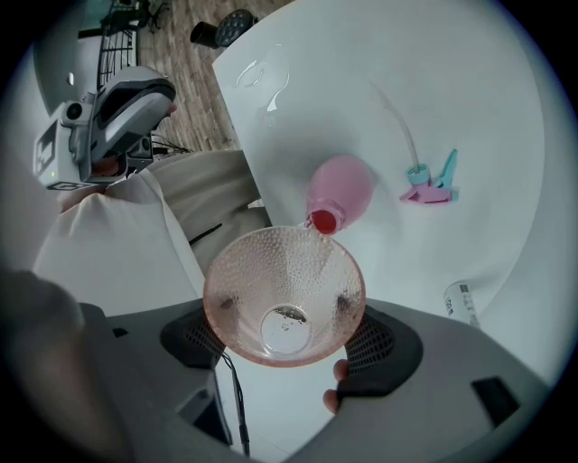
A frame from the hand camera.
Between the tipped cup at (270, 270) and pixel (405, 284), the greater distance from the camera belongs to pixel (405, 284).
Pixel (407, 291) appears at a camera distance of 0.247 m.
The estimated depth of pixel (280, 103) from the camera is 0.183 m.
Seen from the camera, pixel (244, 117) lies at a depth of 0.220 m.
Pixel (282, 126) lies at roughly 0.204 m from the camera.
